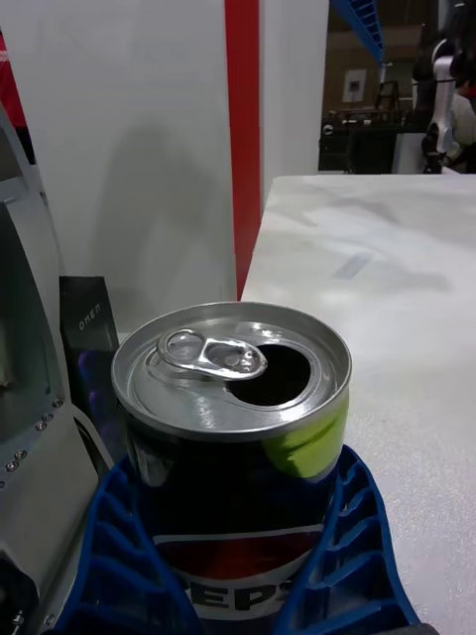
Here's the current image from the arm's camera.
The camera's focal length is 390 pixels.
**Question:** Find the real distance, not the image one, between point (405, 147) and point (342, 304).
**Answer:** roughly 235.4 centimeters

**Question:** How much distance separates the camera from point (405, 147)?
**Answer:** roughly 225.0 centimeters

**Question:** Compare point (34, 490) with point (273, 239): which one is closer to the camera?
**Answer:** point (34, 490)

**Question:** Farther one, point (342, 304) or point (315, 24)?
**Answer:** point (315, 24)

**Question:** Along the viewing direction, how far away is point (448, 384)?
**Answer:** roughly 23.0 centimeters

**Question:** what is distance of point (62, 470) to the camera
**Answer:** roughly 30.7 centimeters

